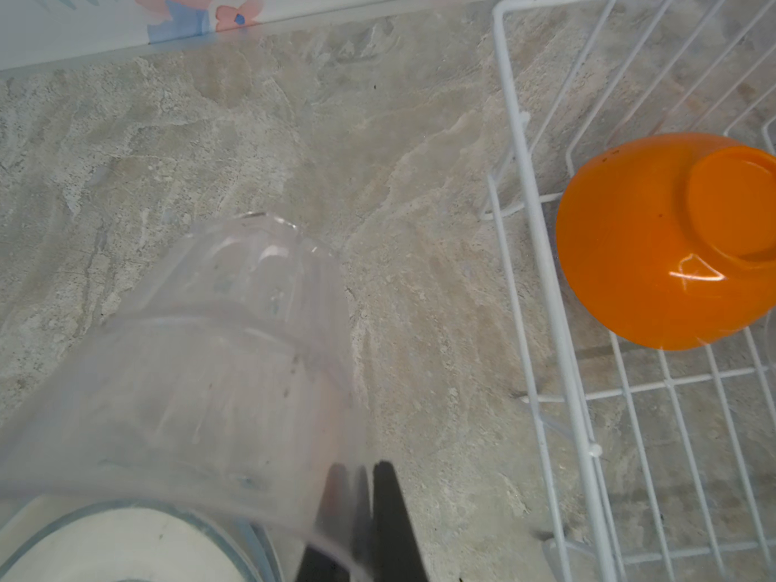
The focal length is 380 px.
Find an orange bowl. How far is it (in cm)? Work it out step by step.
Position in the image: (684, 220)
Edges: (645, 138), (728, 334)
Apparent size = √((728 − 645)² + (334 − 138)²) = 213 px
True size ≈ 10.3 cm
Depth = focal length × true size / apparent size = 380 × 10.3 / 213 = 18.4 cm
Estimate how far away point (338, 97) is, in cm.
27.4
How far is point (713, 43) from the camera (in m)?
0.278
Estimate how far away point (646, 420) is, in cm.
23.0
